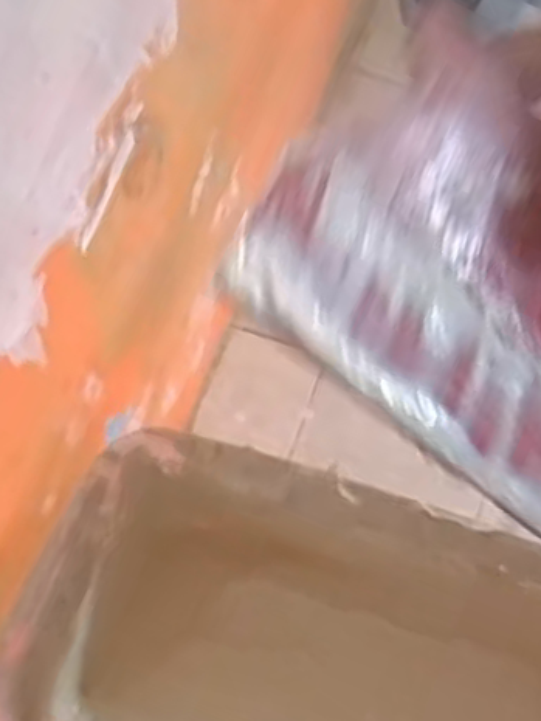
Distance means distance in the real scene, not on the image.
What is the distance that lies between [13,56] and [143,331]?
0.524m

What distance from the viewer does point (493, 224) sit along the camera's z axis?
0.249 meters

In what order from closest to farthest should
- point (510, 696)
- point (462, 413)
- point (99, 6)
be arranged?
point (462, 413)
point (510, 696)
point (99, 6)

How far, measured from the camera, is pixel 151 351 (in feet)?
3.852

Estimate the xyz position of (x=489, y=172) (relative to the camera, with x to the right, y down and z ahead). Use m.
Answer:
(0.058, -0.049, 0.251)

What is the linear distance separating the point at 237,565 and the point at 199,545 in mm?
16

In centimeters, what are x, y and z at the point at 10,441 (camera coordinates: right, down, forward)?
(-22.3, 6.9, 84.6)

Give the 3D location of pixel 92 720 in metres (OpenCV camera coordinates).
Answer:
(-0.060, 0.122, 0.332)

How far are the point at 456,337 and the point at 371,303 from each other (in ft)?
0.086

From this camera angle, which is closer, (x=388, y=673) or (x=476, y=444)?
(x=476, y=444)

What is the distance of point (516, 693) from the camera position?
0.316m

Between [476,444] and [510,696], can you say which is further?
[510,696]

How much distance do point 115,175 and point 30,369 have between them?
7.50 inches

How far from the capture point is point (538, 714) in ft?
1.021

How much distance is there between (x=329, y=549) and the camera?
34.9 cm

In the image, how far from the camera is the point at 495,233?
0.249m

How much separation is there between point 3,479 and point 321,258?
2.267 ft

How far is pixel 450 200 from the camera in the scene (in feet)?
0.794

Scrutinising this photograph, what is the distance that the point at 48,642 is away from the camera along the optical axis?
12.12 inches

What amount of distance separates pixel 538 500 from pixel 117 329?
2.816 ft

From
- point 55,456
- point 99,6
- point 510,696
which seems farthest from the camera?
point 55,456

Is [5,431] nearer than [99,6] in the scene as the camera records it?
No

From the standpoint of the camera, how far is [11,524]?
2.862ft
